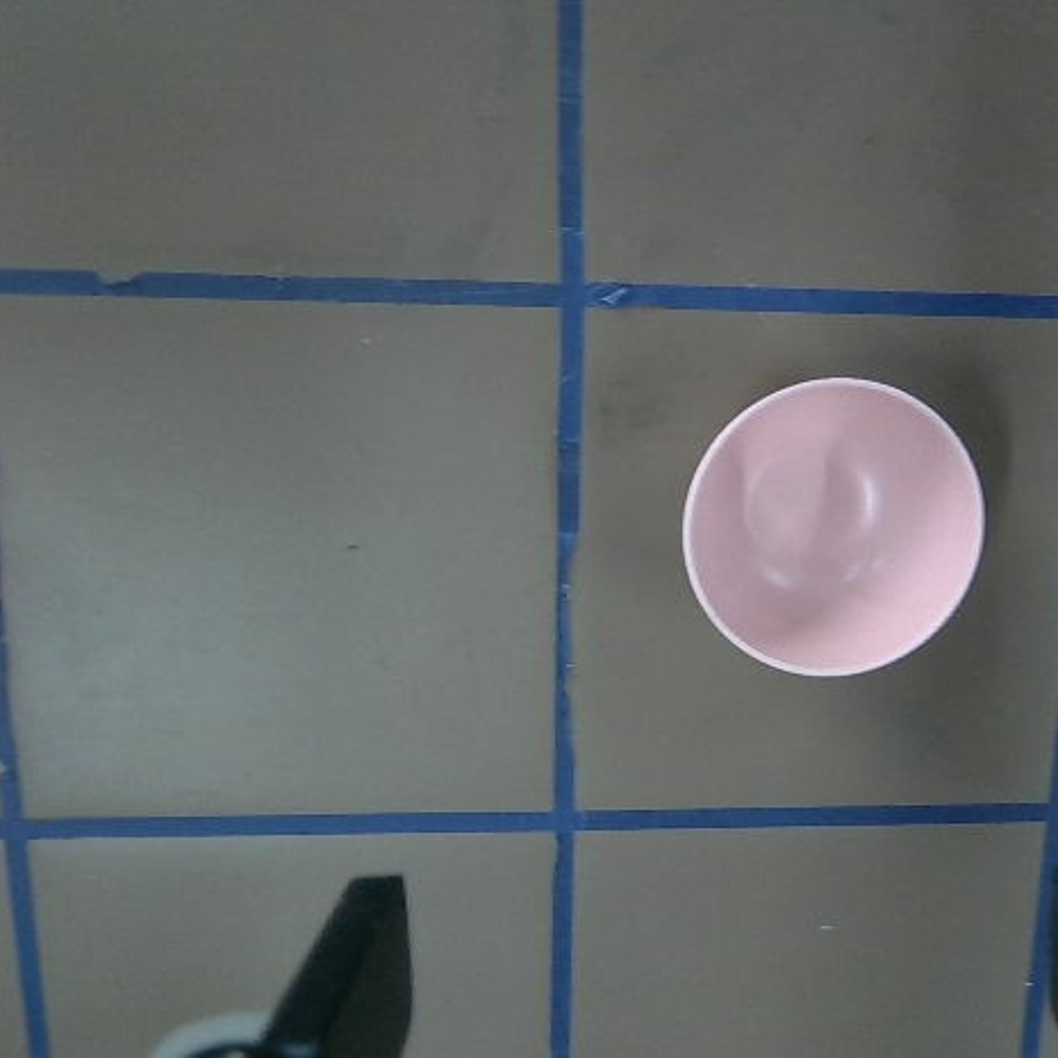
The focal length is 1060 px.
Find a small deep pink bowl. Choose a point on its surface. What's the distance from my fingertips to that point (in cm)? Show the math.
Where the fingertips would meet: at (722, 895), depth ≈ 16.0 cm
Small deep pink bowl: at (833, 529), depth ≈ 46.4 cm
Ahead = object depth - fingertip depth = 46.4 - 16.0 = 30.4 cm
Right of the fingertips ≈ 7.2 cm
Down from the fingertips ≈ -5.2 cm
Straight-line distance = sqrt(ahead^2 + right^2 + down^2) = sqrt(30.4^2 + 7.2^2 + (-5.2)^2) = 31.7 cm
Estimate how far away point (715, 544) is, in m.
0.444
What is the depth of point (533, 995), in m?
0.502
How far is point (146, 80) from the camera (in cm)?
40.6
